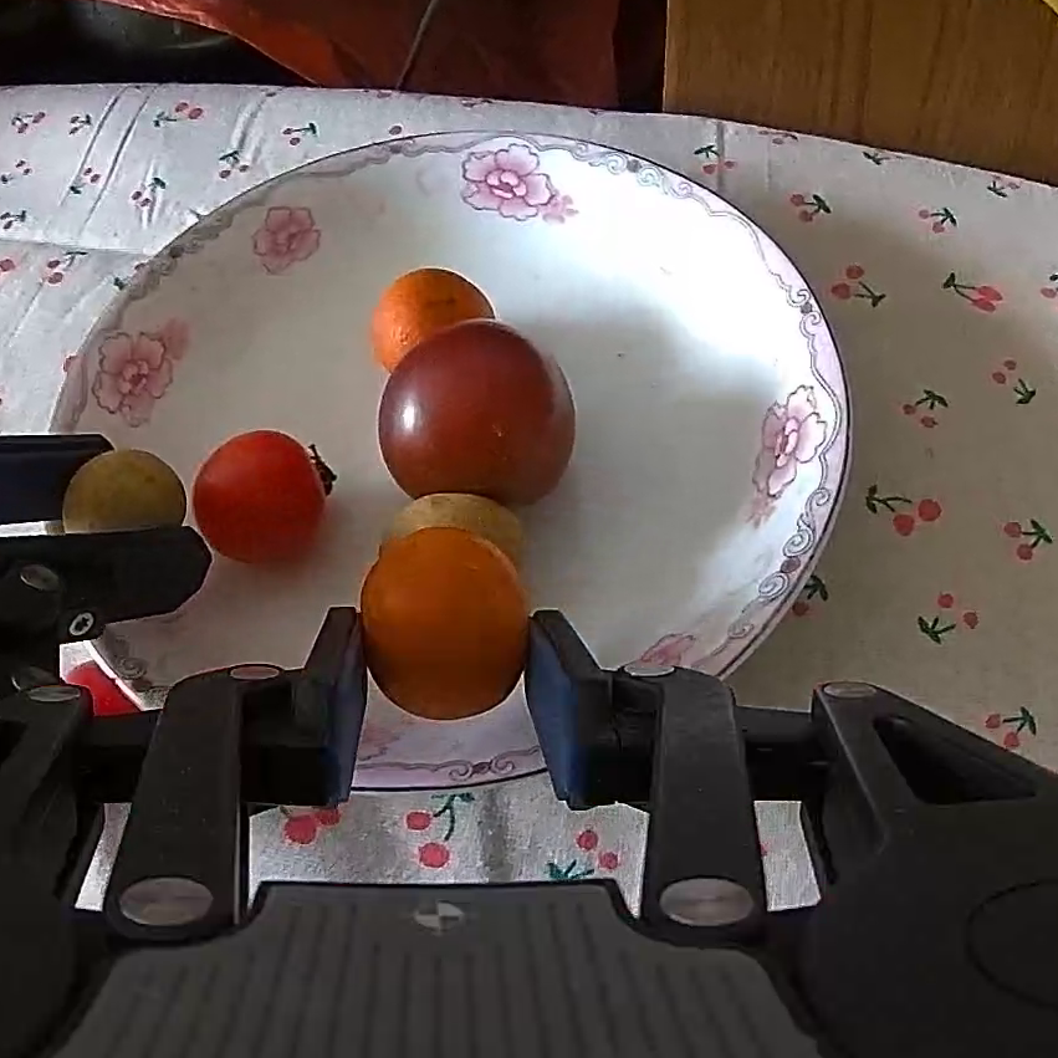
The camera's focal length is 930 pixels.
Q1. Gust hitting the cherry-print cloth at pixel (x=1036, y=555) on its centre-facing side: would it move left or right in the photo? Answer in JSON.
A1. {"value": "right"}

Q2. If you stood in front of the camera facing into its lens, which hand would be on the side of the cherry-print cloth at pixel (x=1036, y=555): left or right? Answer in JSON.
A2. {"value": "left"}

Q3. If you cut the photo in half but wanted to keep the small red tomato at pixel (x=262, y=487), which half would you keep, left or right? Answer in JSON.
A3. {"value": "left"}

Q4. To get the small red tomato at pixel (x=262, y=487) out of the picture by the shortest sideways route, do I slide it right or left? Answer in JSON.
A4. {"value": "left"}

